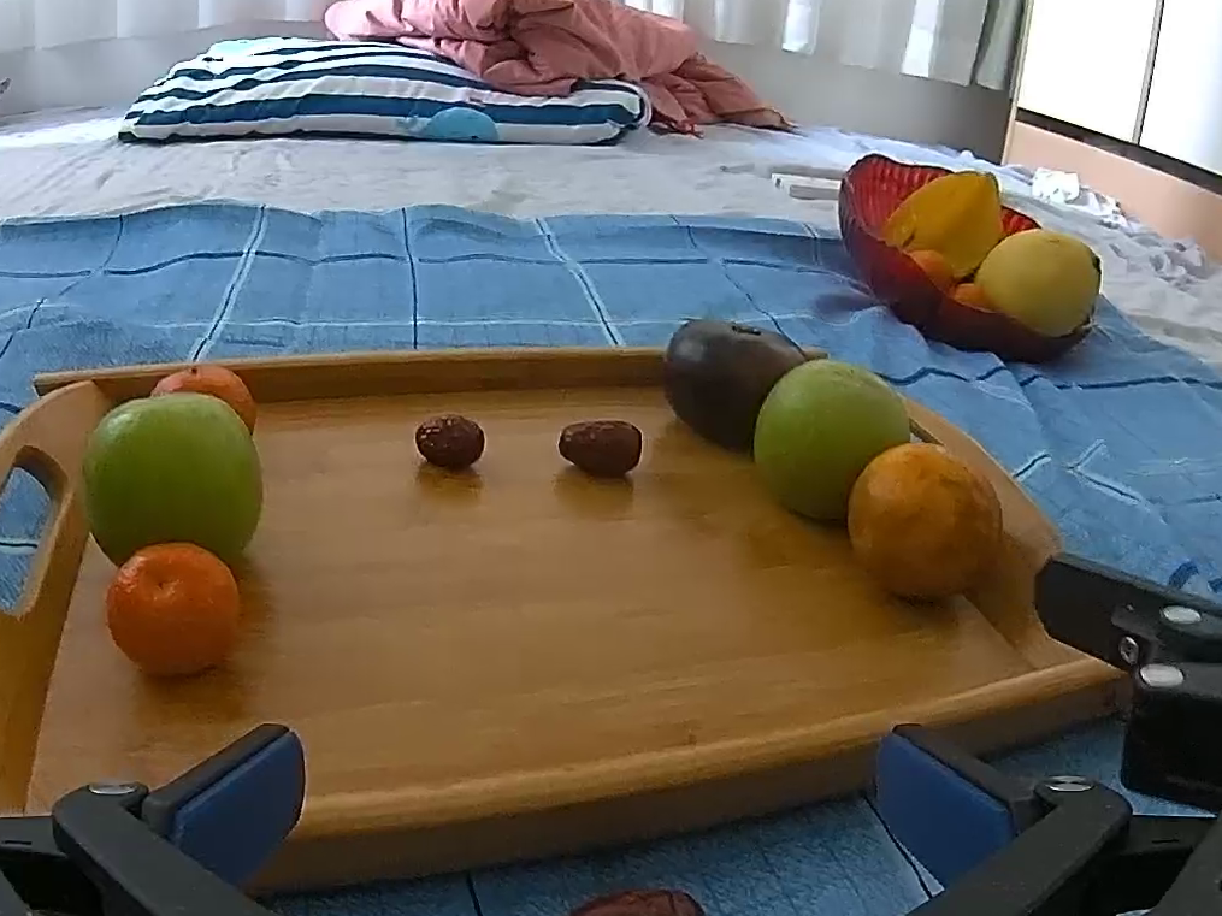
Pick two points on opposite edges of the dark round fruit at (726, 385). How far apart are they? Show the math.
Physical span: about 5.1 cm
Endpoints: (700, 436), (756, 329)
Span in the image = sqrt((756 - 700)^2 + (436 - 329)^2) = 121 px
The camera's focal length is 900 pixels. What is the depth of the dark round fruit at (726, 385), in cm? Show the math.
Depth = focal length * physical span / span in the image = 900 * 5.1 / 121 = 37.9 cm
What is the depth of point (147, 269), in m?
0.51
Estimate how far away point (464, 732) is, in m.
0.23
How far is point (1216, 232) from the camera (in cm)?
114.4
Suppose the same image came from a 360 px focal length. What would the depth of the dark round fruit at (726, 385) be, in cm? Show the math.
Depth = focal length * physical span / span in the image = 360 * 5.1 / 121 = 15.2 cm
